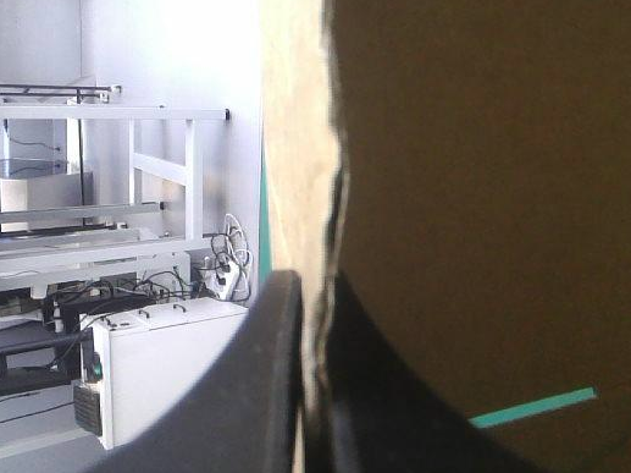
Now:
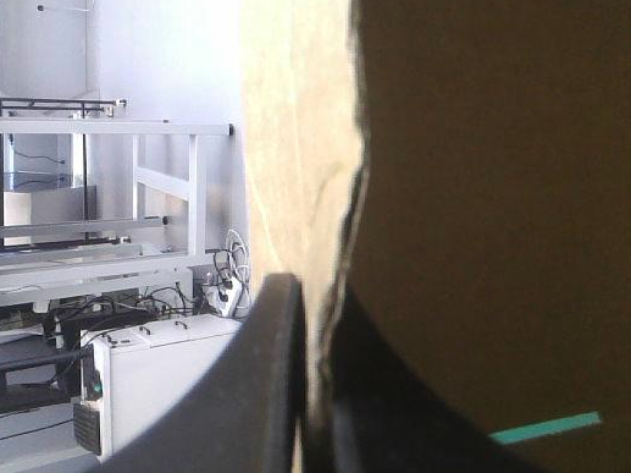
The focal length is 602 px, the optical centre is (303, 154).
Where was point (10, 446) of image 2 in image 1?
[11, 429]
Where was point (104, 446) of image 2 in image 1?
[105, 427]
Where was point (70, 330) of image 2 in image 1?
[69, 314]
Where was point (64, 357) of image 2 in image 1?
[63, 340]
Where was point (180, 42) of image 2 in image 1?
[175, 26]
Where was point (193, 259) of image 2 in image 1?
[191, 243]
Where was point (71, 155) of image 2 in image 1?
[66, 141]
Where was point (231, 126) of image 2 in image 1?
[227, 111]
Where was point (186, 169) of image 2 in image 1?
[182, 154]
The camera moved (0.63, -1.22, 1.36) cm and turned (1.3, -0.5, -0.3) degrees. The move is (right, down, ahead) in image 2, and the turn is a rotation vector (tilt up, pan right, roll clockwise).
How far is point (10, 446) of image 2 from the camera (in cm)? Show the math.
Match in image 1: (11, 429)
Lens distortion: small
Corrected for the turn = (11, 429) rotated by (-1.3, 0.5, 0.3) degrees = (13, 443)
Disparity in x = 13 - 10 = 3 px, too small to triangulate
Depth ~ 305.1 cm
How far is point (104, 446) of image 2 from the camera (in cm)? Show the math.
Match in image 1: (105, 427)
Lens distortion: small
Corrected for the turn = (105, 427) rotated by (-1.3, 0.5, 0.3) degrees = (107, 442)
Disparity in y = 442 - 446 = -4 px, too small to triangulate
Depth ~ 273.3 cm
